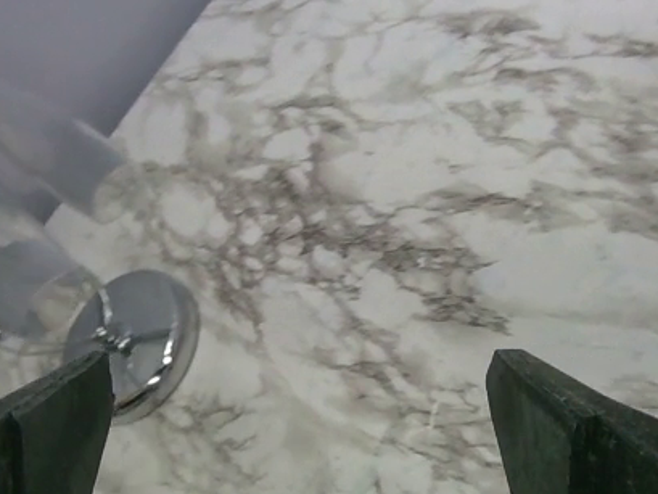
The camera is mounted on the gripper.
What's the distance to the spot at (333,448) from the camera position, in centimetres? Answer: approximately 44.4 centimetres
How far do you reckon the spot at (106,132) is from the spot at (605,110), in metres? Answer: approximately 0.579 metres
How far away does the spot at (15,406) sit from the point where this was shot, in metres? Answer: approximately 0.105 metres
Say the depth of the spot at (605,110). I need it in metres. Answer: approximately 0.479 metres
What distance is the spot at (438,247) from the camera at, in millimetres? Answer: approximately 486 millimetres
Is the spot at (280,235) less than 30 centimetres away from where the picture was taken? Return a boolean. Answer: false
